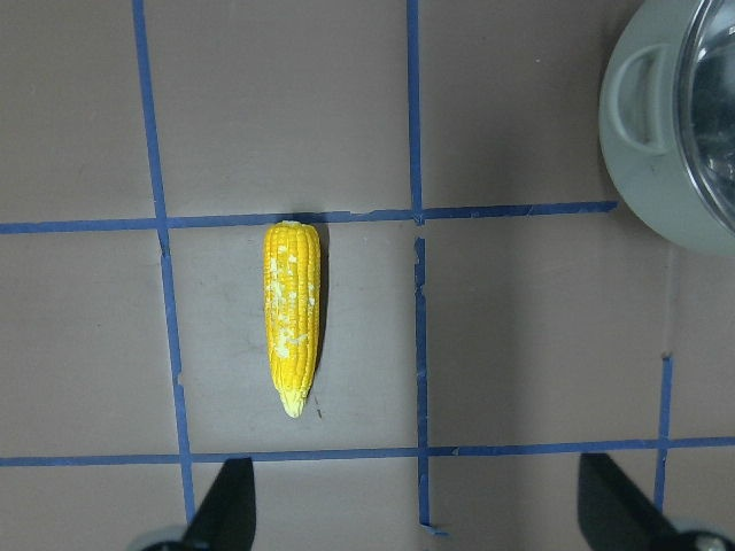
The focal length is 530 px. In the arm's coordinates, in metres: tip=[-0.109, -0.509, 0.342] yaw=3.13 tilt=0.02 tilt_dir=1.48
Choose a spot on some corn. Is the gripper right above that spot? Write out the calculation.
Corn: at (292, 241)
Where the gripper would land: (386, 289)
Gap right in the image ≈ -0.081 m
Gap up in the image ≈ 0.050 m
Image right, in the arm's axes = (cos(yaw), sin(yaw)) = (cos(3.13), sin(3.13)) = (-1.000, 0.012)
Image up, in the arm's axes = (-sin(yaw), cos(yaw)) = (-0.012, -1.000)
Move = gap right × image right + gap up × image up = -0.081 × (-1.000, 0.012) + 0.050 × (-0.012, -1.000) = (0.080, -0.051) m
Goal = tip + move = (-0.109, -0.509) + (0.080, -0.051) = (-0.029, -0.560) m
Distance to move = √(0.080² + (-0.051)²) = 0.095 m
Lined up (within 0.02 m)? 0.095 ≥ 0.02, so no
